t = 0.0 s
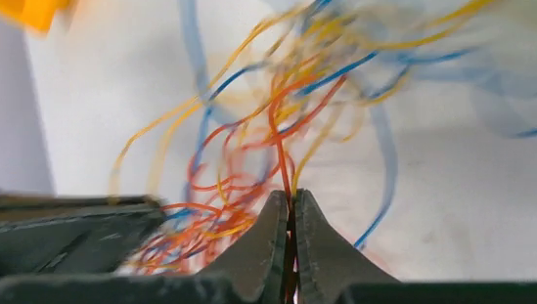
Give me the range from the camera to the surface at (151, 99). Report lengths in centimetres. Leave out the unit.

35.1

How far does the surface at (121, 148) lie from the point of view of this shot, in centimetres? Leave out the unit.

40.2

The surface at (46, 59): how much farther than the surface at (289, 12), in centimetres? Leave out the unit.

28.6

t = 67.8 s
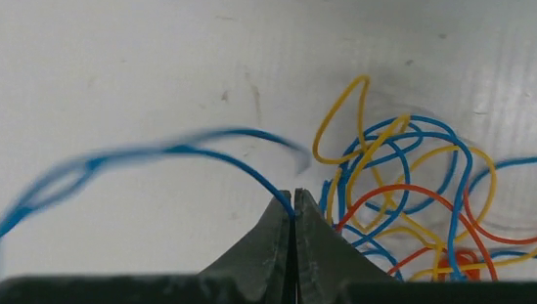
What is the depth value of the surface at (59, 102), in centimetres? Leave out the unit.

24.8

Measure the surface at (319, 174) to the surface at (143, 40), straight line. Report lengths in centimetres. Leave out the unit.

11.3

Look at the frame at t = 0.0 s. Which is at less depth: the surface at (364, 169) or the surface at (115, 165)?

surface at (364, 169)

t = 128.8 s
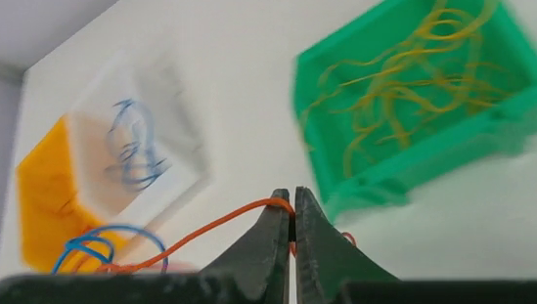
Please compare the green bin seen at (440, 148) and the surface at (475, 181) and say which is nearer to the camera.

green bin seen at (440, 148)

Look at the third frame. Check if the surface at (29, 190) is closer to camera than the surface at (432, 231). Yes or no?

no

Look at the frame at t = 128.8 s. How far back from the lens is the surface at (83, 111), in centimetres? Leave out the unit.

53.5

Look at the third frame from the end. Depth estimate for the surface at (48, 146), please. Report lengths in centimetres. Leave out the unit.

56.0

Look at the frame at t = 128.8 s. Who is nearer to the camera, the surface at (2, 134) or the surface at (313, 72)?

surface at (313, 72)

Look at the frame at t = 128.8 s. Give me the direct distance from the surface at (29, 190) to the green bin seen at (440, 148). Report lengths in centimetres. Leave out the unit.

52.2

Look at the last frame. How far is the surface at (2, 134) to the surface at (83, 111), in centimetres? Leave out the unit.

42.7

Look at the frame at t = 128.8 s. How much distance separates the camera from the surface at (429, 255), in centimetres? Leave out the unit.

30.2

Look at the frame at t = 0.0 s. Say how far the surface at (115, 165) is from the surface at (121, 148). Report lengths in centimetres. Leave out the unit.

2.6

